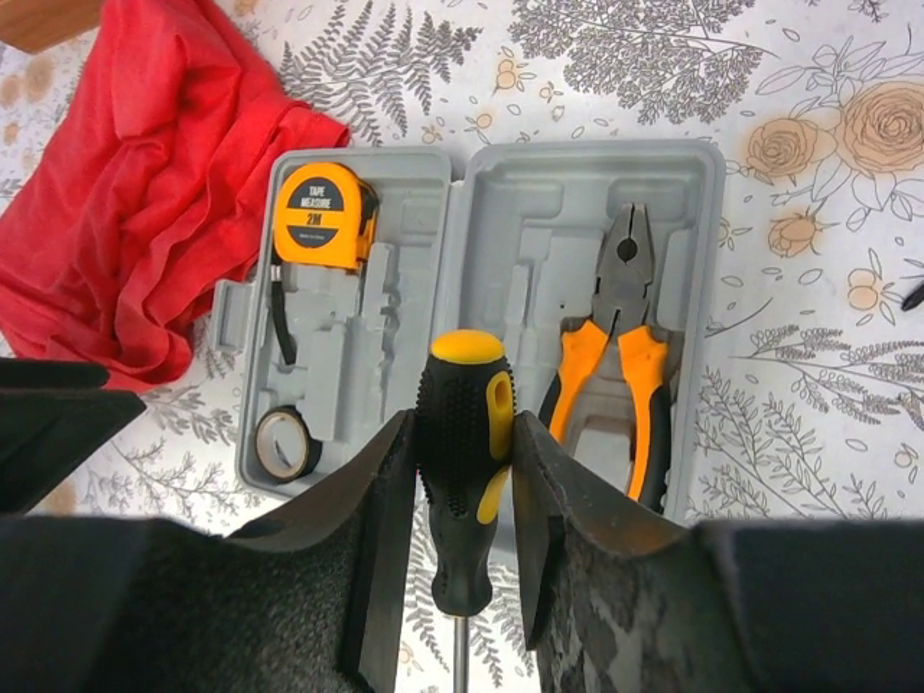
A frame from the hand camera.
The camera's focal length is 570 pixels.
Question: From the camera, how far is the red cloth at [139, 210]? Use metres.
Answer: 0.375 m

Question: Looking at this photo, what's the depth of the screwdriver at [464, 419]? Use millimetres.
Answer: 135 mm

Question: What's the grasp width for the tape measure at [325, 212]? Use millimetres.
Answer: 60 mm

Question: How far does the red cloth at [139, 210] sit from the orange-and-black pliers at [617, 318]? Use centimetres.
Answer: 32.1 cm

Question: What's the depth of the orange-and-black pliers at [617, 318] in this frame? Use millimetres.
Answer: 255 mm

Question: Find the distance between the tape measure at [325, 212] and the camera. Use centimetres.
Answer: 31.3 cm

